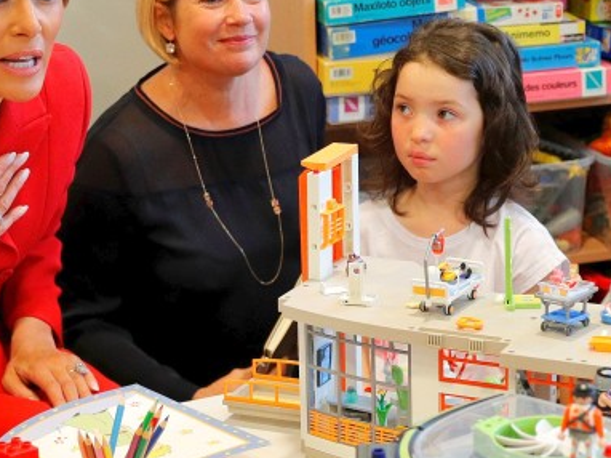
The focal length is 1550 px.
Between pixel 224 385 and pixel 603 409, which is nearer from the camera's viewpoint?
pixel 603 409

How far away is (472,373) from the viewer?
162 cm

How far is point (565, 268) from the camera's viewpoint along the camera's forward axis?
216 centimetres

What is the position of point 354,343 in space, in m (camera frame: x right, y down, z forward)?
(0.05, 0.13, 1.72)

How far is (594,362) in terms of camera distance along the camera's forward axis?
150 cm

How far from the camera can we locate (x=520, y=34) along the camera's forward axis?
10.7 ft

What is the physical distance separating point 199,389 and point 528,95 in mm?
1260

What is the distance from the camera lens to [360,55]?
10.1ft

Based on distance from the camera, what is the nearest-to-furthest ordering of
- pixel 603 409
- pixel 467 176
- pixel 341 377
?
pixel 603 409
pixel 341 377
pixel 467 176

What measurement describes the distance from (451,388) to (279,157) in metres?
0.99

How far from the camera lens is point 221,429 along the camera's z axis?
5.84 feet

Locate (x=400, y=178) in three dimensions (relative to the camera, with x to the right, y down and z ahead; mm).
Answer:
(144, -76, 2352)

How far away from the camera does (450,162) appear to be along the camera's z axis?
225 centimetres

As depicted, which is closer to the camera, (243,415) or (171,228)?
(243,415)

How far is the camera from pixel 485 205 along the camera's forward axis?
7.55 feet

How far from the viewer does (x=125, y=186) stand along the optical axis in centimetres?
244

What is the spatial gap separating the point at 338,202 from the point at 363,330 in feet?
0.71

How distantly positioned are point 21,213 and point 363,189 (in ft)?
1.84

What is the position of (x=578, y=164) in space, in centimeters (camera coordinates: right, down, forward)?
(56, -13, 323)

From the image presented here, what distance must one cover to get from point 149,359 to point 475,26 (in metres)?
0.71

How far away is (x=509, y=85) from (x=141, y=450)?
0.99 m

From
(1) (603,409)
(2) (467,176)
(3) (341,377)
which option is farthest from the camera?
(2) (467,176)

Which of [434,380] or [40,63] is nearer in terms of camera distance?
[434,380]
